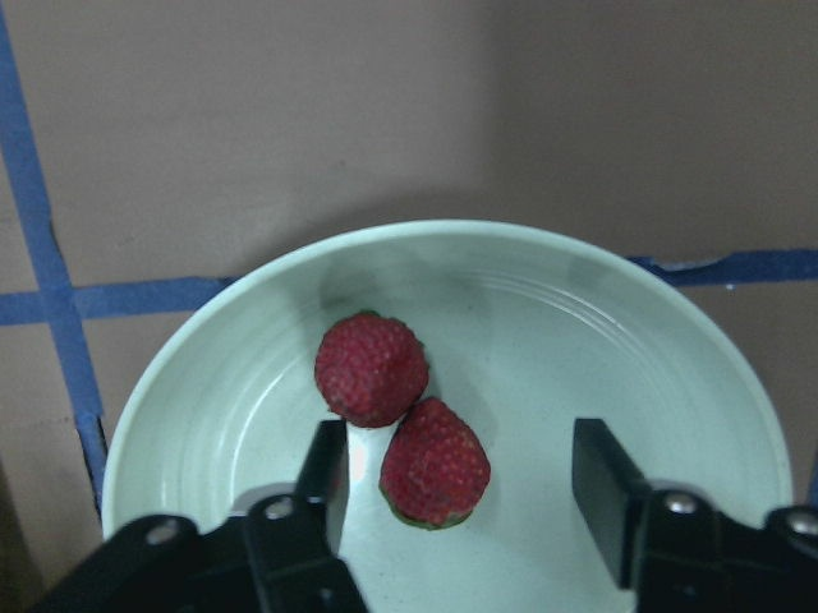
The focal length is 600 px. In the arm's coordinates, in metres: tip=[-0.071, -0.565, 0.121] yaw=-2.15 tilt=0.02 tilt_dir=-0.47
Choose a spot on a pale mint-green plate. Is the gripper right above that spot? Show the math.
Pale mint-green plate: pixel (546, 332)
Spot straight below the gripper: (458, 408)
Gap right in the picture ≈ 0.028 m
Gap up in the picture ≈ 0.023 m
Picture right, in the arm's axes = (cos(yaw), sin(yaw)) = (cos(-2.15), sin(-2.15)) = (-0.547, -0.837)
Picture up, in the arm's axes = (-sin(yaw), cos(yaw)) = (0.837, -0.547)
Move = gap right × picture right + gap up × picture up = 0.028 × (-0.547, -0.837) + 0.023 × (0.837, -0.547) = (0.004, -0.036) m
Target = tip + move = (-0.071, -0.565) + (0.004, -0.036) = (-0.067, -0.601) m
Length of the move = √(0.004² + (-0.036)²) = 0.036 m
Lined up (within 0.02 m)? 0.036 ≥ 0.02, so no
